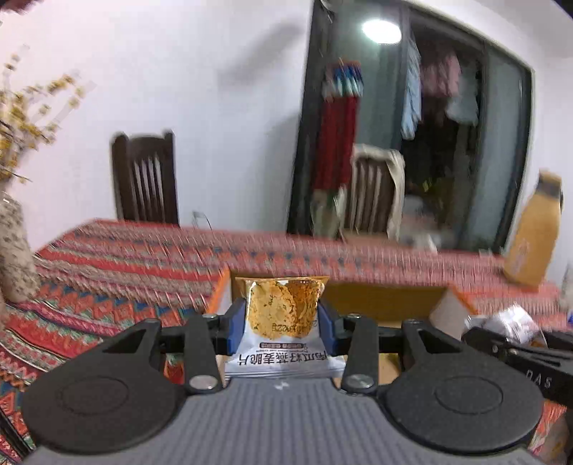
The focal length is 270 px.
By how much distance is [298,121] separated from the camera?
1674 mm

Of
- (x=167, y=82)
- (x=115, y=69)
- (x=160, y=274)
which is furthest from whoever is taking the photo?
(x=167, y=82)

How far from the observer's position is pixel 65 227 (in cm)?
48.5

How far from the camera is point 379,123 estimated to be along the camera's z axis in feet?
5.856

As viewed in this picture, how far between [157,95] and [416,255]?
1.021 metres

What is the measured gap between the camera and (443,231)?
2.998m

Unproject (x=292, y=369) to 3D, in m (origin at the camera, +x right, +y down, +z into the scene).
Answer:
(0.004, 0.061, 0.114)

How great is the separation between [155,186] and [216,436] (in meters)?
1.010

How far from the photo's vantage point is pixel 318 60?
4.886ft

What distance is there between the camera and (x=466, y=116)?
2.180m

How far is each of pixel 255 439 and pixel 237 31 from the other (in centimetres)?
201.2

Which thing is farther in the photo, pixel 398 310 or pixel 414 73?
pixel 414 73

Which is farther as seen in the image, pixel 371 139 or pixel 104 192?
pixel 371 139

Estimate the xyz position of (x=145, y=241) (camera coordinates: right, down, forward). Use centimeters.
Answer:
(-29.0, 0.7, 51.4)

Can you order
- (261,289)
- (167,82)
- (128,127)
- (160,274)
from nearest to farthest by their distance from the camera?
(261,289), (160,274), (128,127), (167,82)

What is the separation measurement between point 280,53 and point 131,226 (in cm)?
156.4

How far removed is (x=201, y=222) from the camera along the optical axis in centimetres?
166.9

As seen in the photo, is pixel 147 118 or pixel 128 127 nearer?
pixel 128 127

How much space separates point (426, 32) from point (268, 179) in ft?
7.126

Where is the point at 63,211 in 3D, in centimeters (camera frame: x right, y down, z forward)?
(-51.6, -6.3, 47.0)

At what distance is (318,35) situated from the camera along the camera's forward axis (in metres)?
1.420

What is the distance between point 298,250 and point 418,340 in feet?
1.591

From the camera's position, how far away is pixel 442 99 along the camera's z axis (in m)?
2.306
